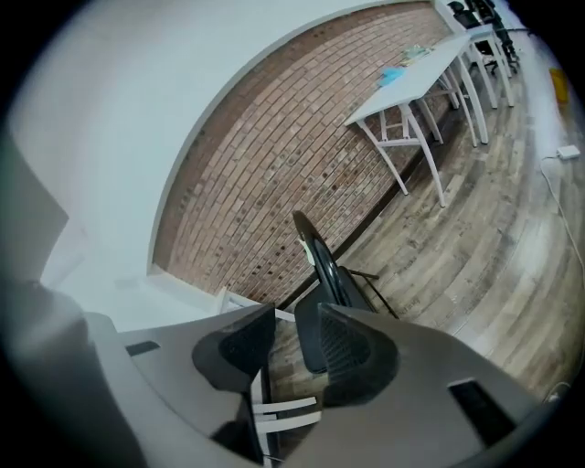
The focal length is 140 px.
(1) In the actual world, pixel 316,119 is how far from pixel 312,306? [millimetres]
Solution: 1085
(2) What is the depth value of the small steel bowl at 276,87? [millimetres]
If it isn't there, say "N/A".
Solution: N/A
